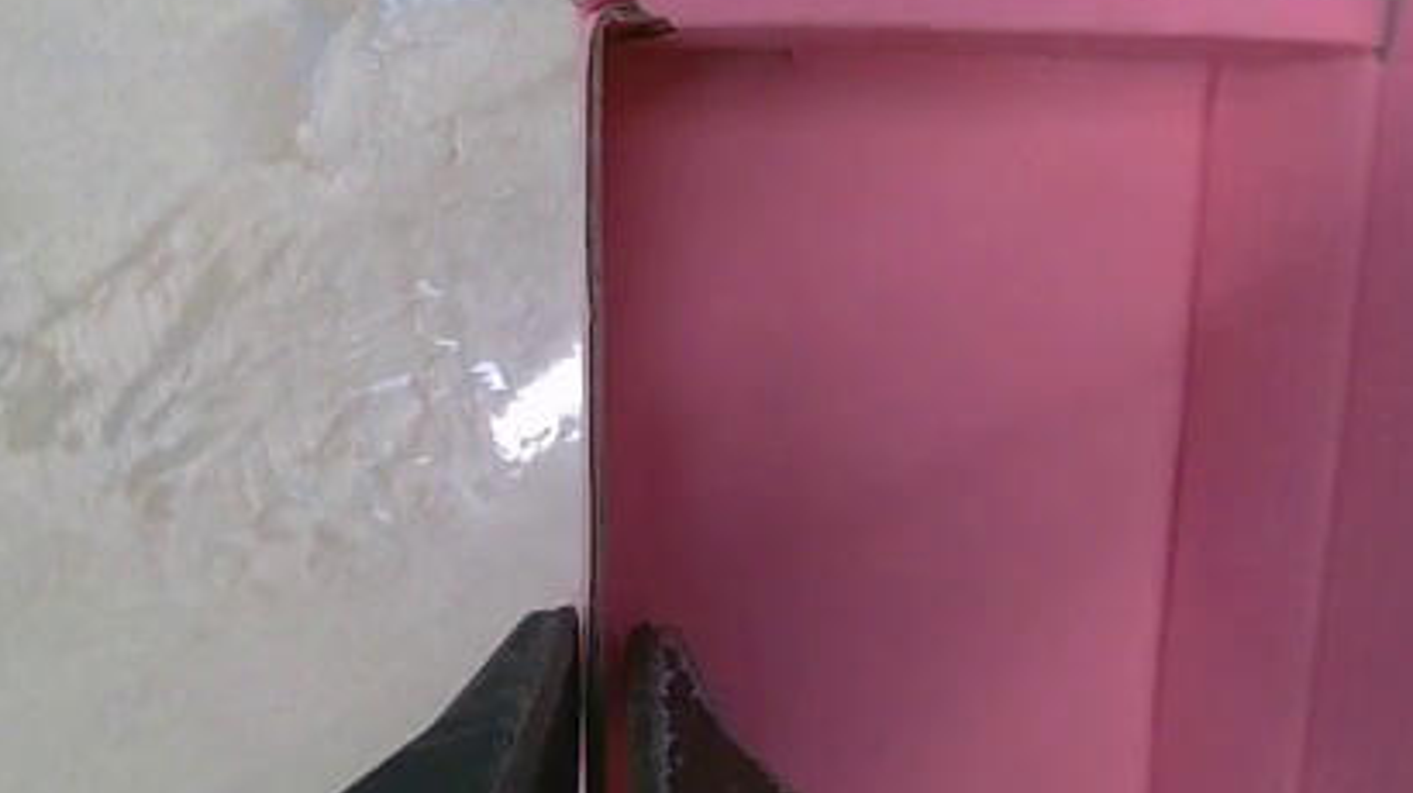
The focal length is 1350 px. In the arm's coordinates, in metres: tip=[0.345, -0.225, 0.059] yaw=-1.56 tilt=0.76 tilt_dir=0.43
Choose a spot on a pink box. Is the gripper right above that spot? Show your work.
Pink box: pixel (1180, 422)
Going straight down, the gripper lands at: (732, 547)
Error right in the image ≈ 0.058 m
Error up in the image ≈ 0.023 m
Image right, in the arm's axes = (cos(yaw), sin(yaw)) = (cos(-1.56), sin(-1.56)) = (0.011, -1.000)
Image up, in the arm's axes = (-sin(yaw), cos(yaw)) = (1.000, 0.011)
Move = error right × image right + error up × image up = 0.058 × (0.011, -1.000) + 0.023 × (1.000, 0.011) = (0.024, -0.058) m
New position = tip + move = (0.345, -0.225) + (0.024, -0.058) = (0.369, -0.283) m
Distance to move = √(0.024² + (-0.058)²) = 0.063 m
Lined up (within 0.02 m)? 0.063 ≥ 0.02, so no
